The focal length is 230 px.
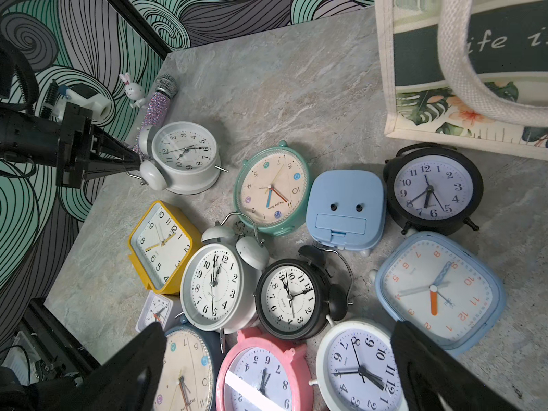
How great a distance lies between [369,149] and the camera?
0.330m

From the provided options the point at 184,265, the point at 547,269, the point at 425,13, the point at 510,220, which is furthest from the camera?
the point at 184,265

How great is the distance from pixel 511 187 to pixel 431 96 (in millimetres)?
125

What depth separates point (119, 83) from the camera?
0.657m

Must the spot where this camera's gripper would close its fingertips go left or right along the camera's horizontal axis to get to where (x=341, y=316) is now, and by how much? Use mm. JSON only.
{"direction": "right", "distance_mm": 72}

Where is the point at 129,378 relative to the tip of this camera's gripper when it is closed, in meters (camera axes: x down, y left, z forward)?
(0.003, 0.049, -0.019)

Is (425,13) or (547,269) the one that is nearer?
(425,13)

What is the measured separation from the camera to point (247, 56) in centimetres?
52.7

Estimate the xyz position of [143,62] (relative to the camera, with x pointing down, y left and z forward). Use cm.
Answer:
(-40.3, 39.5, 69.4)

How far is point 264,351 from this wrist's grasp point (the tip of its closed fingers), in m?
0.205

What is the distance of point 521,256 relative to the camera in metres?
0.226

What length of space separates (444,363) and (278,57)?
1.729 feet

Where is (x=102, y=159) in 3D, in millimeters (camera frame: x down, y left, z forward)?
(-63, 248, 334)

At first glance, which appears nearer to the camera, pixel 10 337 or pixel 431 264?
pixel 431 264

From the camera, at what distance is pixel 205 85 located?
554mm

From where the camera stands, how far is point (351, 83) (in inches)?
14.94

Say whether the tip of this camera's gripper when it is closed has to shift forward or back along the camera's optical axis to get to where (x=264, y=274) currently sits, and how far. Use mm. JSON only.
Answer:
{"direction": "forward", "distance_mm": 184}

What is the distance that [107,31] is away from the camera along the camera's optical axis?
1.995ft

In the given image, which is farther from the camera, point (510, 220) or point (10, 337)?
point (10, 337)

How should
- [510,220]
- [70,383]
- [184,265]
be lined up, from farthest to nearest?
[70,383] > [184,265] > [510,220]

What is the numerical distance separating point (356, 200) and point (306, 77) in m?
0.267

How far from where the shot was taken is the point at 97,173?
329mm

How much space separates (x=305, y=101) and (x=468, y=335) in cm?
36.3

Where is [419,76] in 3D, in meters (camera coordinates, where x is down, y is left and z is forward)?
(-0.123, -0.148, 0.233)

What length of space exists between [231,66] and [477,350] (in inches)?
24.08

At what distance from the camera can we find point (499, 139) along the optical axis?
263 mm

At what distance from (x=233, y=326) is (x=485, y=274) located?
27.2 centimetres
